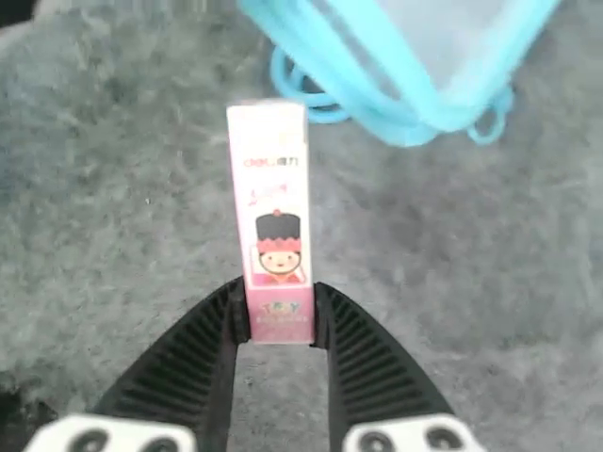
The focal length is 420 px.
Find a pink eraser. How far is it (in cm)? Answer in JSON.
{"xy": [267, 129], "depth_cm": 10.5}
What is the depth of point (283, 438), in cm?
24.0
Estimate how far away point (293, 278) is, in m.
0.119
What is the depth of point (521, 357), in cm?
24.1
